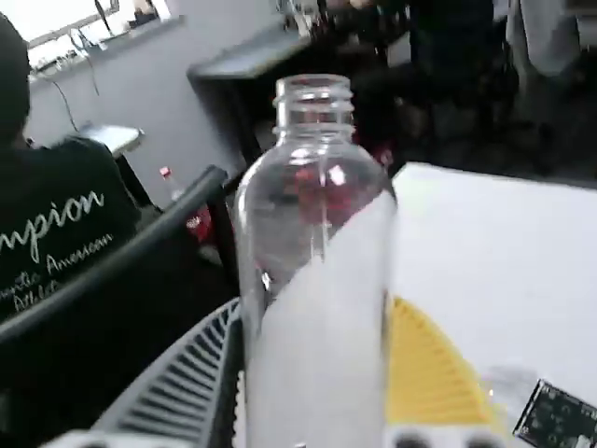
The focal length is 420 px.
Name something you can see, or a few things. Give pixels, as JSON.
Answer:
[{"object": "clear bottle", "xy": [312, 215]}]

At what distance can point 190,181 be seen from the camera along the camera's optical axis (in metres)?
2.280

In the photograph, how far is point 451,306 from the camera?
529 millimetres

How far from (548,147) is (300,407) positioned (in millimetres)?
2093

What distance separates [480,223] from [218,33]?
2003 millimetres

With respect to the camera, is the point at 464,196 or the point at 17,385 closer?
the point at 17,385

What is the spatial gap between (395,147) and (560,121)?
2.358 feet

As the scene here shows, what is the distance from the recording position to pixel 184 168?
88.05 inches

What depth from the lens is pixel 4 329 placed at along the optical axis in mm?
420

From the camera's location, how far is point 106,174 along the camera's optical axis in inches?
31.68

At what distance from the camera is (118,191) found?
2.708 ft

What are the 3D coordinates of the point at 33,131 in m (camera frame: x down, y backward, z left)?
(-0.394, -1.786, 1.125)

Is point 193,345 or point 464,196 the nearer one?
point 193,345

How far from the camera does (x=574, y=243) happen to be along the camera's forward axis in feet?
1.815

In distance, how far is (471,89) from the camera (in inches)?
69.63

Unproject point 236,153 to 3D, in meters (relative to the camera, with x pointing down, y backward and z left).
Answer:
(-0.409, -2.430, 0.362)

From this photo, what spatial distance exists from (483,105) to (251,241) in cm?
198.1

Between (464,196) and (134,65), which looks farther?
(134,65)
